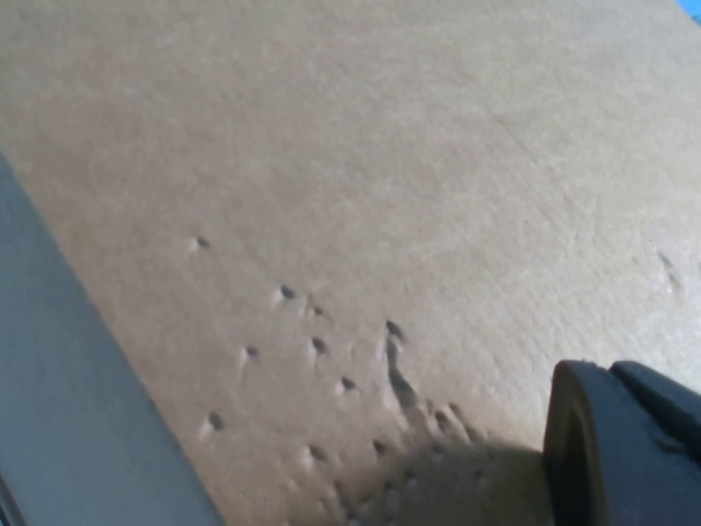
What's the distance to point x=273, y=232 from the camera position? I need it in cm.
12.1 cm
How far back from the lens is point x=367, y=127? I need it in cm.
14.8 cm
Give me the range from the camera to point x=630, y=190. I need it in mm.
180 mm
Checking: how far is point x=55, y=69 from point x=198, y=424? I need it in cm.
7.1 cm
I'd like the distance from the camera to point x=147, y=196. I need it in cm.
11.4 cm
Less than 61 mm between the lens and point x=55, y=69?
no
